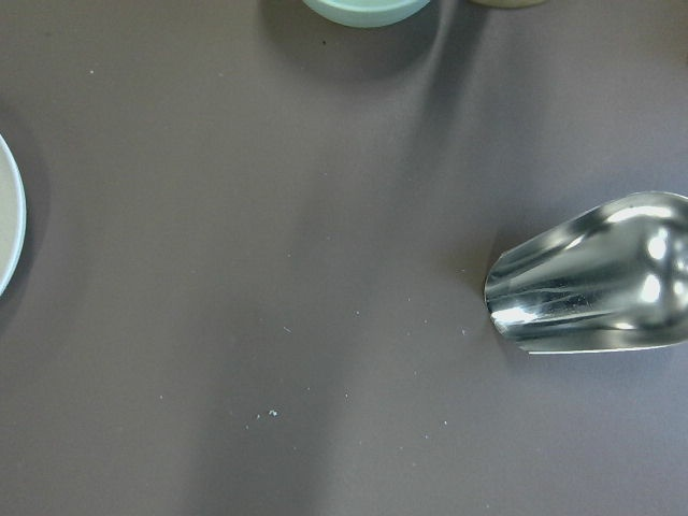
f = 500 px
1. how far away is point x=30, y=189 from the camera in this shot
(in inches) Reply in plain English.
Relative to the camera, point x=30, y=189 sits at a depth of 14 in.
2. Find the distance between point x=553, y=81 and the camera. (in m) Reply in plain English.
Measured from the camera, point x=553, y=81 is 0.36 m away.
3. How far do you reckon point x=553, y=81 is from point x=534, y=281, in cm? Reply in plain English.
Point x=553, y=81 and point x=534, y=281 are 15 cm apart.
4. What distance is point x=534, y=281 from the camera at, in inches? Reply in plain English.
Looking through the camera, point x=534, y=281 is about 13 in away.
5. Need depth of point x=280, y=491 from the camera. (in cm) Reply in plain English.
From the viewpoint of this photo, point x=280, y=491 is 34 cm away.
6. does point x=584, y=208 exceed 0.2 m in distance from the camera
Yes.
